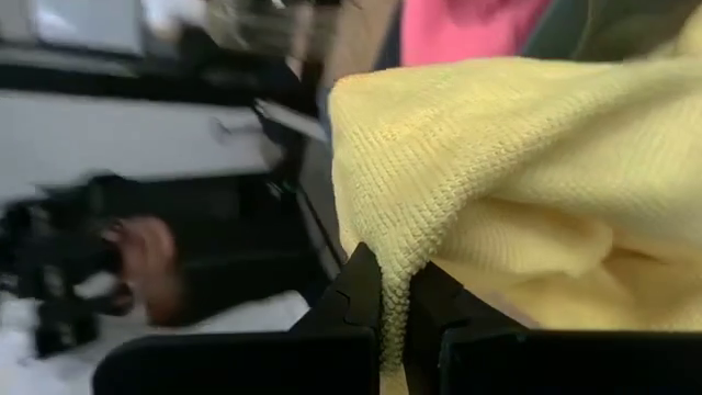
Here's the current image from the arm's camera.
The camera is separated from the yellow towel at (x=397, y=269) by 85 millimetres.
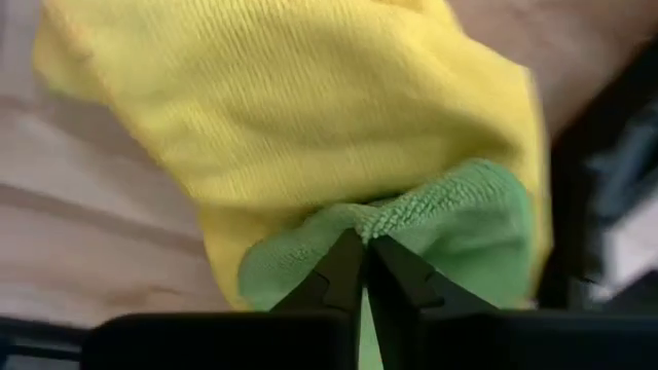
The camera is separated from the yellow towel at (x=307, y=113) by 109 millimetres.
